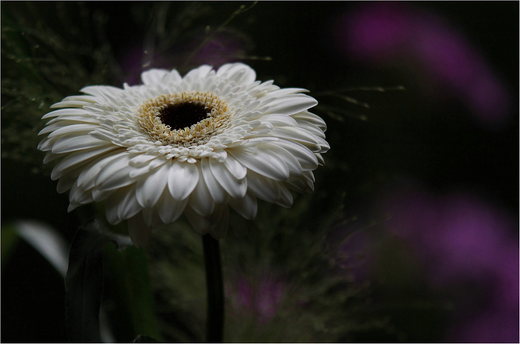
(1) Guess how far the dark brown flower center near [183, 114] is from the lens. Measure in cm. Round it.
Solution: 20 cm
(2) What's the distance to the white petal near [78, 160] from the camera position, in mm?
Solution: 163 mm
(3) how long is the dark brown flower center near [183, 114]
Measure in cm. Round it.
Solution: 2 cm
